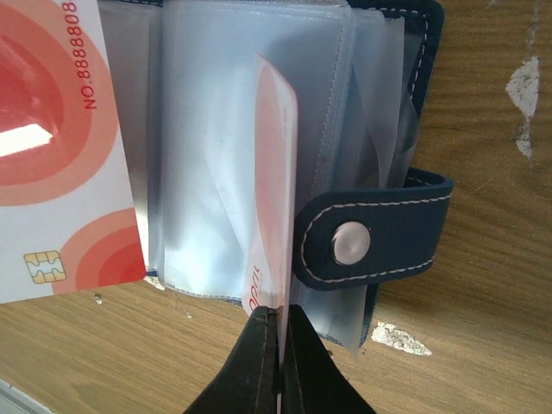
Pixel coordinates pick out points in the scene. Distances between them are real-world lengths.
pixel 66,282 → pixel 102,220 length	2.4 centimetres
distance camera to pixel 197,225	11.2 centimetres
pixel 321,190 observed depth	9.2 centimetres
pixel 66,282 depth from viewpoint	10.1 centimetres
